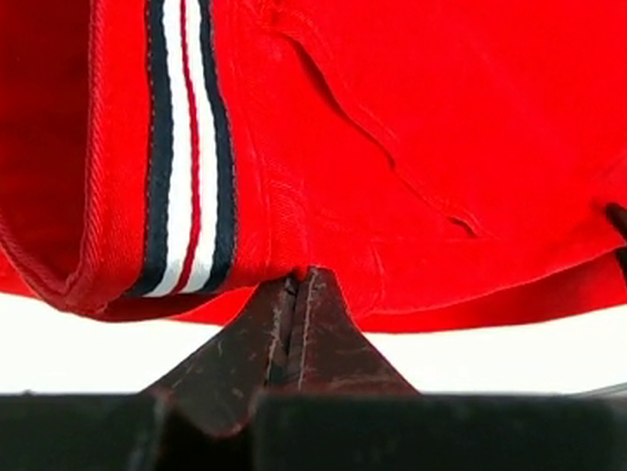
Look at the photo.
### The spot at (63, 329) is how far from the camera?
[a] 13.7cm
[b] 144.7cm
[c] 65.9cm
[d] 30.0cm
[d] 30.0cm

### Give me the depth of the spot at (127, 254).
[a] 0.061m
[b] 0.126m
[b] 0.126m

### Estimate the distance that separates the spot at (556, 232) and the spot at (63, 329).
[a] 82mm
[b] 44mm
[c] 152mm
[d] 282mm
[d] 282mm

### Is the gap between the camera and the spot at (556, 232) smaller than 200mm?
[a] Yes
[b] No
[b] No

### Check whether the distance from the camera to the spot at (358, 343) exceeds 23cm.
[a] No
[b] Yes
[a] No

